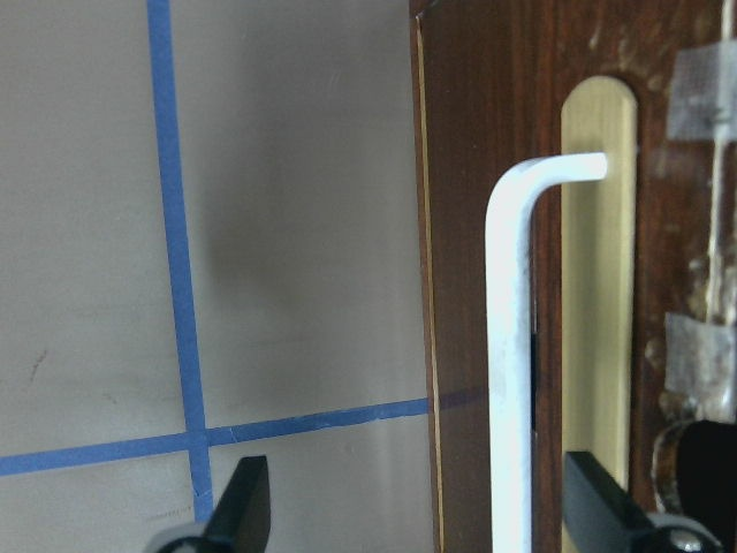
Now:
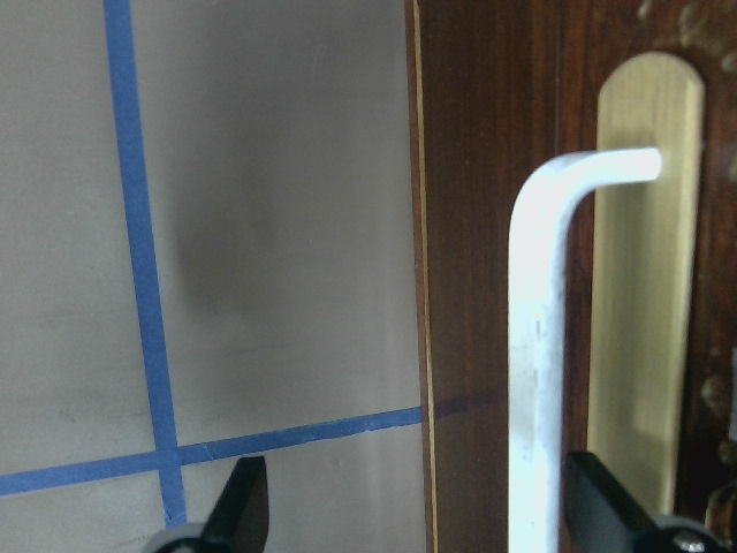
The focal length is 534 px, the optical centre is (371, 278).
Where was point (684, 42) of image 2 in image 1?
[622, 67]
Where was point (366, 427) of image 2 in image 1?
[377, 416]
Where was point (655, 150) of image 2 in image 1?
[603, 154]
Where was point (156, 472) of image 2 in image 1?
[186, 452]
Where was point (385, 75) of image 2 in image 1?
[393, 97]
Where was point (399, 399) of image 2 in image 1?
[406, 390]
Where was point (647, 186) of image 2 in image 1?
[598, 183]
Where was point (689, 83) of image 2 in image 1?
[625, 100]
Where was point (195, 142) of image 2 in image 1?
[225, 156]
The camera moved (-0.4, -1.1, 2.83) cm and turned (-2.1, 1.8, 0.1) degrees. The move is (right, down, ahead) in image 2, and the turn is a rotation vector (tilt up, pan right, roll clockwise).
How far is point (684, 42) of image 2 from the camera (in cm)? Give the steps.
Match in image 1: (622, 67)
Lens distortion: small
With the camera's turn undone = (622, 67) rotated by (2.1, -1.8, -0.1) degrees = (605, 47)
Shift in x = 605 - 684 = -79 px
Pixels from centre = 605 - 371 = 234 px
Depth = (focal length * move right - pixels from centre * move ahead) / shift = (534 * (-0.4) - 234 * 2.83) / (-79) = (-213.6 - 662.22) / (-79) = -875.82 / (-79) = 11.1 cm
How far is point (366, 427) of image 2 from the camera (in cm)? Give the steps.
Match in image 1: (377, 416)
Lens distortion: small
With the camera's turn undone = (377, 416) rotated by (2.1, -1.8, -0.1) degrees = (360, 395)
Shift in y = 395 - 427 = -32 px
Pixels from centre = 395 - 278 = 117 px
Depth = (focal length * move down - pixels from centre * move ahead) / shift = (534 * (-1.1) - 117 * 2.83) / (-32) = (-587.4 - 331.11) / (-32) = -918.51 / (-32) = 28.7 cm
